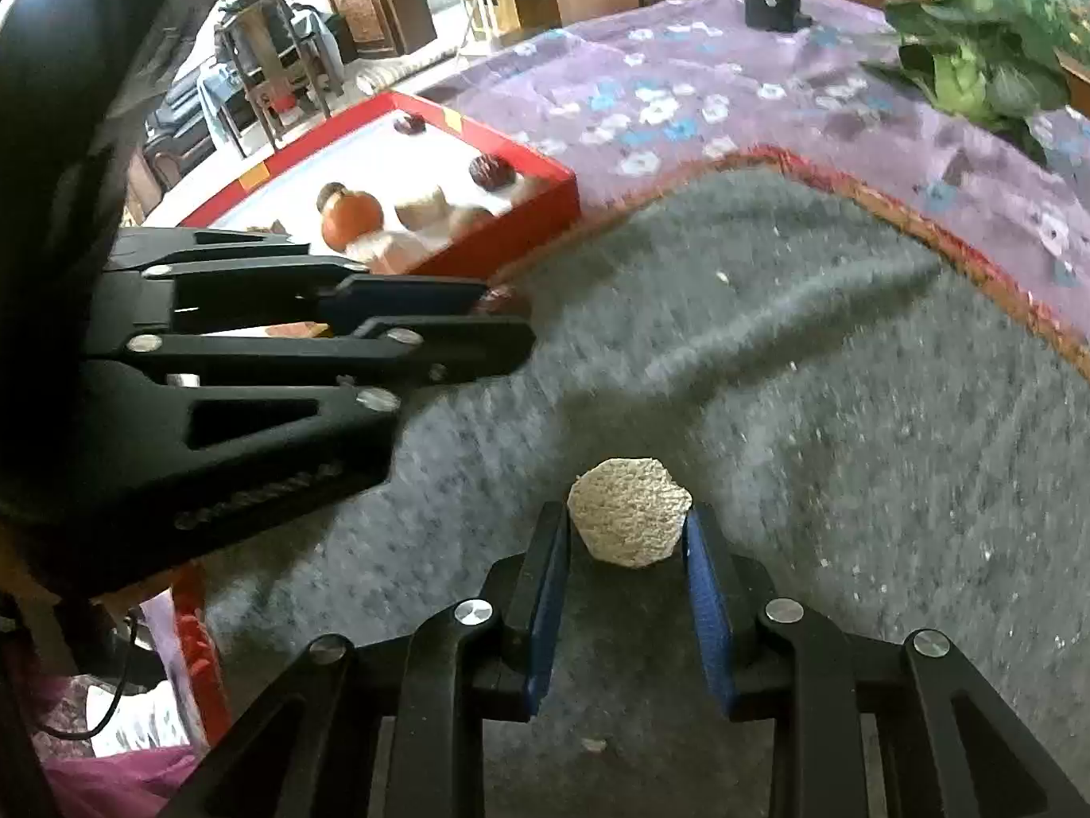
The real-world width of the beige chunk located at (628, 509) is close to 1.1in.
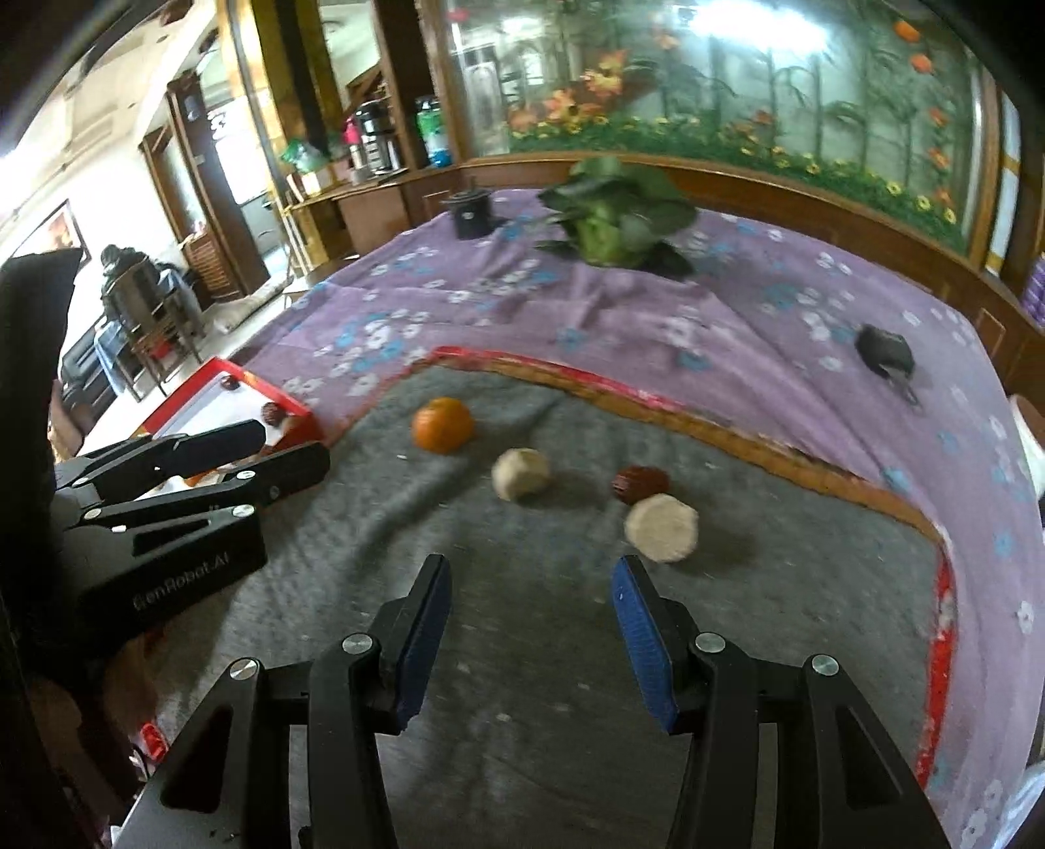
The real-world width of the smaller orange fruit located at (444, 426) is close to 1.4in.
